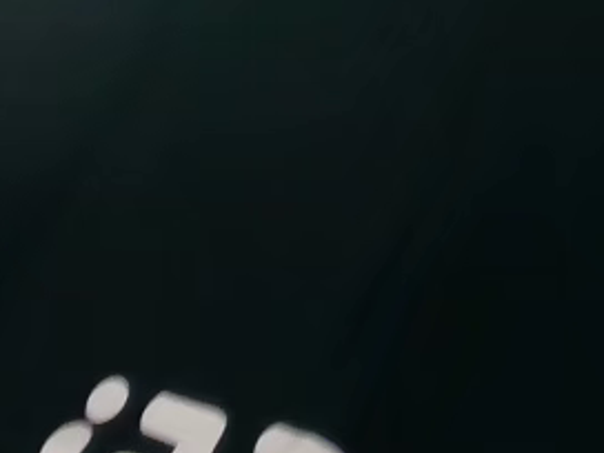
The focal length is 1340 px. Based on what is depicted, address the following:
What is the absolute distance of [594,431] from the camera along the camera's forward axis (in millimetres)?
340

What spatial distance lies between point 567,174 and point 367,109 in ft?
0.247

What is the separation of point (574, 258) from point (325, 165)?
9.2cm

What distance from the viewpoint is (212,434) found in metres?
0.389

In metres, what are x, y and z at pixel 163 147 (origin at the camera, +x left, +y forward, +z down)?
(0.047, 0.459, -0.027)

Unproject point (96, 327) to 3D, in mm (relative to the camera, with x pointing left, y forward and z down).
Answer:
(64, 429, 31)

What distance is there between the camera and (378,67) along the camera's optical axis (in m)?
0.436

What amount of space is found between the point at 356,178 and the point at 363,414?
80mm

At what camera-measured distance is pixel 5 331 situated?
443 millimetres

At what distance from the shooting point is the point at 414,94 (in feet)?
1.391

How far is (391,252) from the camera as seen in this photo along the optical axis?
1.300 ft

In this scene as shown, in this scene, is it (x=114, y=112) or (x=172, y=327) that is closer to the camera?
(x=172, y=327)

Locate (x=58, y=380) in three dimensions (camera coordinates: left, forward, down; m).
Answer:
(0.075, 0.424, 0.047)

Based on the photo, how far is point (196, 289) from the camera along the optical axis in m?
0.421

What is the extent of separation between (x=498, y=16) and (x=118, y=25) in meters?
0.152

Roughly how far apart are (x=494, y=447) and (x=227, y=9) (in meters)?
0.204

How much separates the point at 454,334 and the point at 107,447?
0.109m

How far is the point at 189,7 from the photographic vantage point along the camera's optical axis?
491 millimetres

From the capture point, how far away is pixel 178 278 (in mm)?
426

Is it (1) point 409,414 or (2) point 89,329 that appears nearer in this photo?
(1) point 409,414
